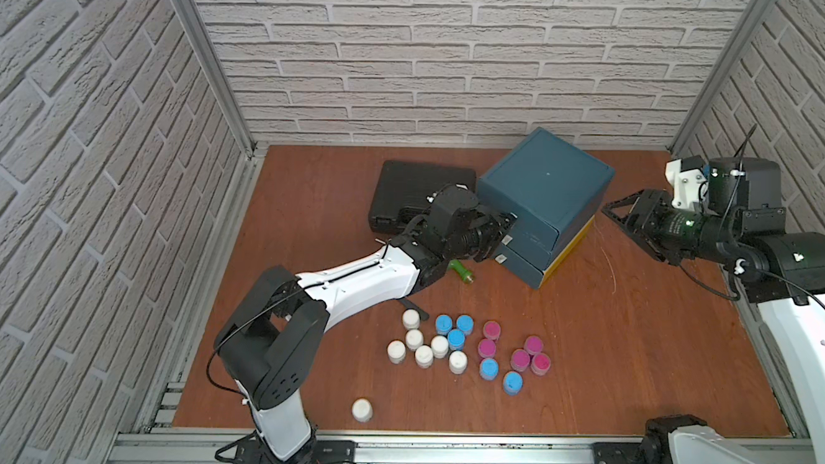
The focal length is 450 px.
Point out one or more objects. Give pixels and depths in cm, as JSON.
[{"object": "black plastic tool case", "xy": [393, 184], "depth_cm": 108.8}]
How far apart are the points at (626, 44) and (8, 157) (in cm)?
111.4
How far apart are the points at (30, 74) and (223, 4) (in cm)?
44.1
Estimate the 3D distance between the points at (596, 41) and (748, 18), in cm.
30.6
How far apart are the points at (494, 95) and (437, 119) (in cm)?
16.5
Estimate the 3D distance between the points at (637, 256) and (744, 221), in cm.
56.8
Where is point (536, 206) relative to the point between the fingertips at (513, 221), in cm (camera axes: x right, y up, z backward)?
4.0, 2.9, 1.8
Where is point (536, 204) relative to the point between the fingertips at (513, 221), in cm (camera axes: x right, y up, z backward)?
4.2, 3.3, 0.8
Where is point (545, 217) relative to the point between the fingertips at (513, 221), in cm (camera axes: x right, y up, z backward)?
5.2, 1.0, 4.2
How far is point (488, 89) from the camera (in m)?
1.127
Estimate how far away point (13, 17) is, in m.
0.563
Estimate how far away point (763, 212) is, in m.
0.482
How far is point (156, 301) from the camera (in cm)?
88.2
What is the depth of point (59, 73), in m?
0.639
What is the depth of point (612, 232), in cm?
106.3
